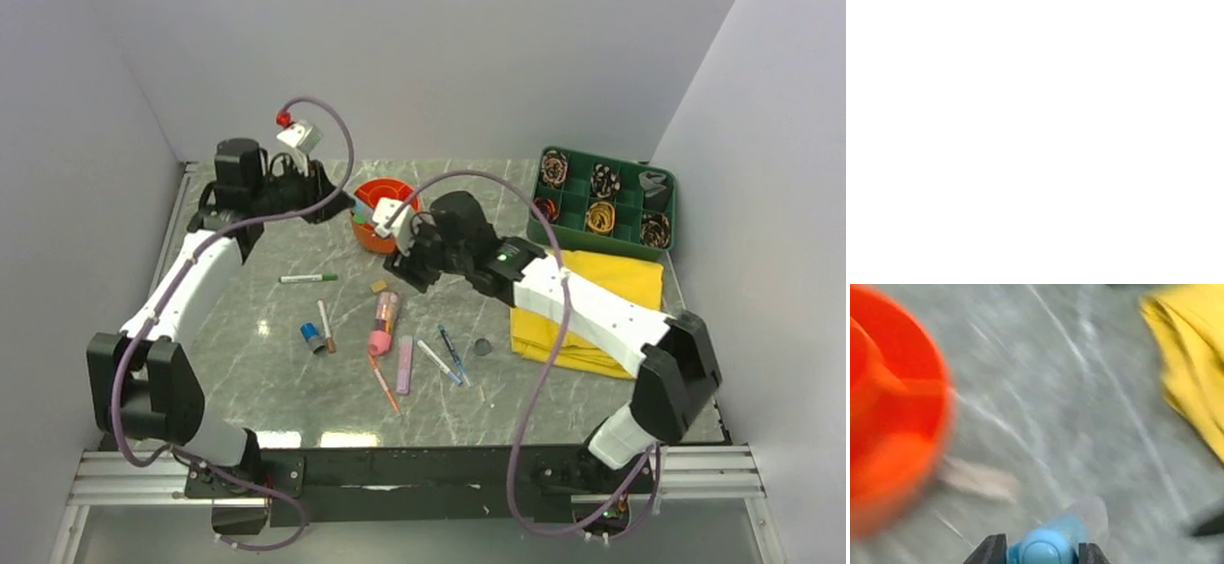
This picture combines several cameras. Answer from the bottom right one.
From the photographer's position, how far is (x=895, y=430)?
1.222 ft

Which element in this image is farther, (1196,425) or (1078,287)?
(1078,287)

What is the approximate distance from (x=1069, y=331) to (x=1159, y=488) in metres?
0.164

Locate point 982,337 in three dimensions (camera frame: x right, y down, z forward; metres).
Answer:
(-0.046, -0.072, 0.475)

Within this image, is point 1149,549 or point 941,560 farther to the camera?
point 1149,549

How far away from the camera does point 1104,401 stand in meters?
0.490

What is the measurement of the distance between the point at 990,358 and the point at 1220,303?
0.239 metres

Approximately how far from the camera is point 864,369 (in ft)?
1.021

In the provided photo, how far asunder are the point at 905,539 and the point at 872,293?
16.1cm

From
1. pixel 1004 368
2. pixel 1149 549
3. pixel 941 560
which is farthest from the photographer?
pixel 1004 368

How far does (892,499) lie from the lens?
30.8 centimetres

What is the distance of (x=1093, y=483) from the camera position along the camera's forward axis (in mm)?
447

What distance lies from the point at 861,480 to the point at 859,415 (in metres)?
0.074

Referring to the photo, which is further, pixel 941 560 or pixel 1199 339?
pixel 1199 339

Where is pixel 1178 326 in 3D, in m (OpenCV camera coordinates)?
(0.134, -0.091, 0.521)

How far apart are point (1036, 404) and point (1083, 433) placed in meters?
0.047

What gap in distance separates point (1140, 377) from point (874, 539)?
0.283m

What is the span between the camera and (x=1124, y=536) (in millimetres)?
434

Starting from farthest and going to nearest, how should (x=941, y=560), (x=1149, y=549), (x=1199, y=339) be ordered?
1. (x=1199, y=339)
2. (x=1149, y=549)
3. (x=941, y=560)

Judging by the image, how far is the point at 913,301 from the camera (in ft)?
1.533

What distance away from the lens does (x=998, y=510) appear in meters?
0.408

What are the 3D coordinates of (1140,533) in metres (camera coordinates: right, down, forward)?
(0.086, 0.091, 0.441)

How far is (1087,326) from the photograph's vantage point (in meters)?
0.523
